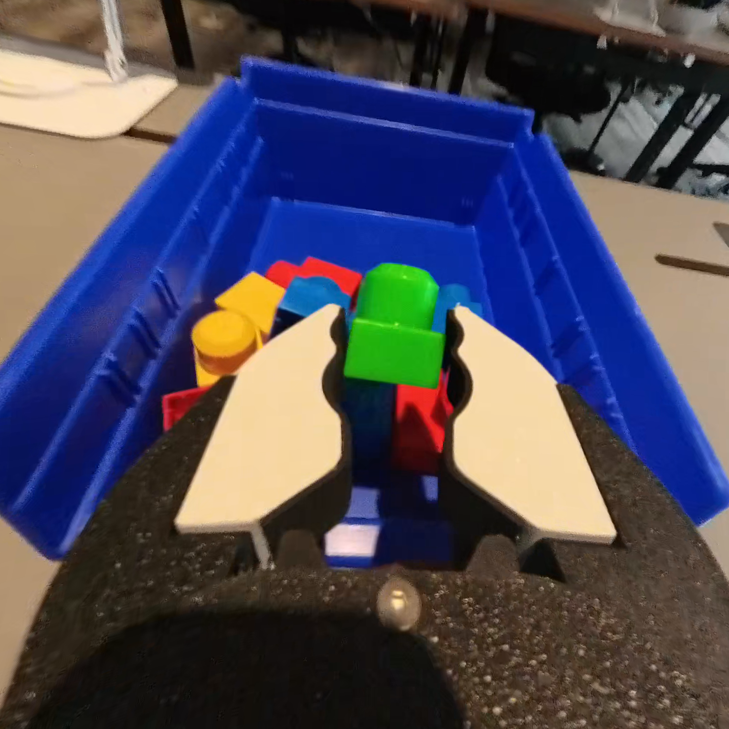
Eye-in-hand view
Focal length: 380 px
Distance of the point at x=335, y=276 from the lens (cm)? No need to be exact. 24 cm
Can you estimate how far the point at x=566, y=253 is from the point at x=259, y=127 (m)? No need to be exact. 0.24 m
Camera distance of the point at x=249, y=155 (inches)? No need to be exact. 11 in
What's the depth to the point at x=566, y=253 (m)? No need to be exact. 0.20 m
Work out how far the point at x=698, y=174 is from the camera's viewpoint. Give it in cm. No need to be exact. 210 cm
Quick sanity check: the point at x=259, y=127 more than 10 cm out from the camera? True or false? true
